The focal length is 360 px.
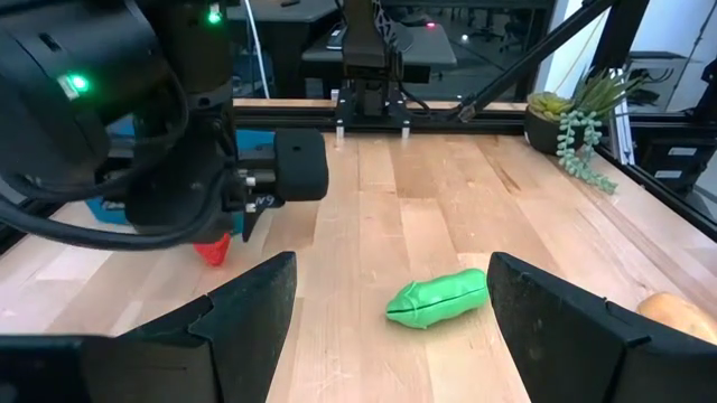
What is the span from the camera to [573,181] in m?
0.475

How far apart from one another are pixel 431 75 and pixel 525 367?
0.827 metres

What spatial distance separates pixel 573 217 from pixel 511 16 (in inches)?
133.31

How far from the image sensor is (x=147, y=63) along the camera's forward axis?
0.519ft

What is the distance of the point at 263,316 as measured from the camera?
7.9cm

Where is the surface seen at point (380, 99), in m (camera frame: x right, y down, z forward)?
(0.030, -0.170, 0.580)

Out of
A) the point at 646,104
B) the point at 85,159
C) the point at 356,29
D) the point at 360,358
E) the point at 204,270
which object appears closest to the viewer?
the point at 85,159

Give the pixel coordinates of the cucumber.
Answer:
(440, 299)

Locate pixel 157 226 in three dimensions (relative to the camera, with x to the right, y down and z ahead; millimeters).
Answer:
(-110, 12, 193)

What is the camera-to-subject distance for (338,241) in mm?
362

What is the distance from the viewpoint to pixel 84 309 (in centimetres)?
28.1

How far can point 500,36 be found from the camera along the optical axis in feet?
10.607

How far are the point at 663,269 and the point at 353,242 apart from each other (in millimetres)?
294

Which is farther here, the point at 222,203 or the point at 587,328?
the point at 222,203

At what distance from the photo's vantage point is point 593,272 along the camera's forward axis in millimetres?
330

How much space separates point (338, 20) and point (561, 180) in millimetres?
756

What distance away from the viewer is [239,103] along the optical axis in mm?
683

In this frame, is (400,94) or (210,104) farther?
(400,94)
